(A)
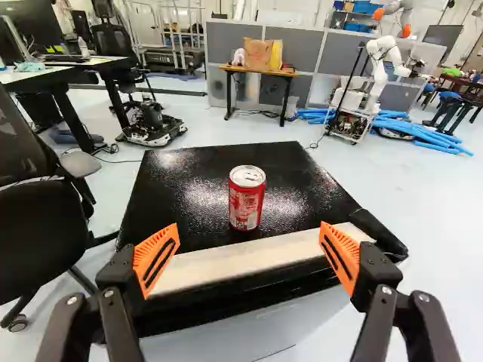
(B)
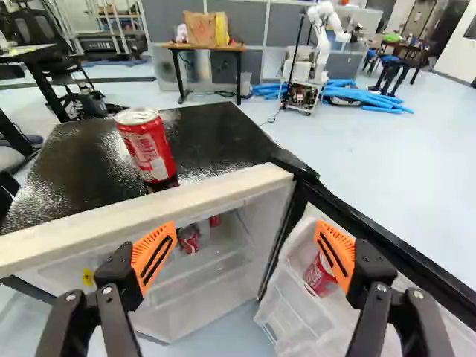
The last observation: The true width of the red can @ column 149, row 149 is 5.4 cm.
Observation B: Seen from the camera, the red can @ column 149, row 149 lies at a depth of 25.0 cm.
